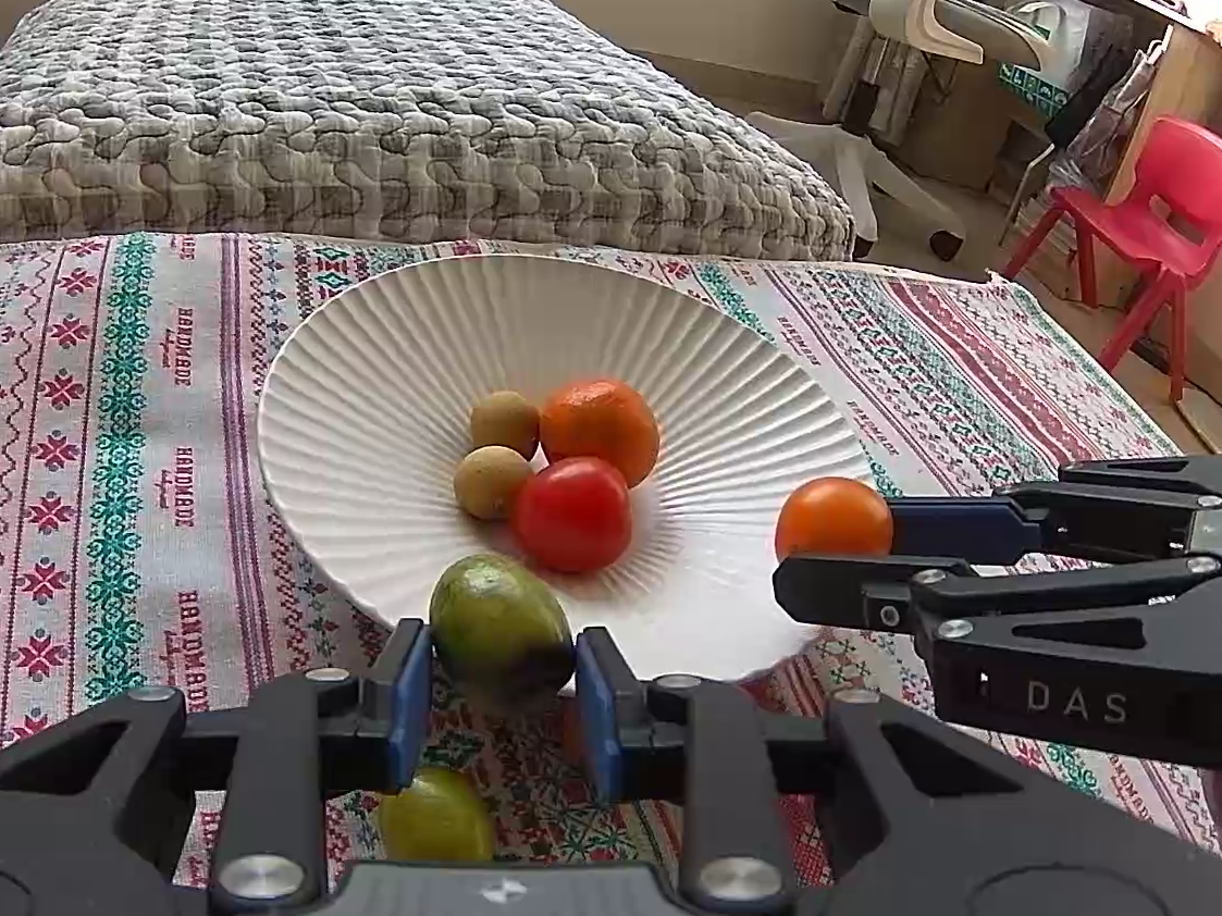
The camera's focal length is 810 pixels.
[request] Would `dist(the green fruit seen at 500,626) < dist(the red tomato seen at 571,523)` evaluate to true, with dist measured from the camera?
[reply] yes
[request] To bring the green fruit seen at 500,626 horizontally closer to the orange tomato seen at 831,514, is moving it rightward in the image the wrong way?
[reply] no
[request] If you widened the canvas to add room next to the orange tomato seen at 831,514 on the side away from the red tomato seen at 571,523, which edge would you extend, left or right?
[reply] right
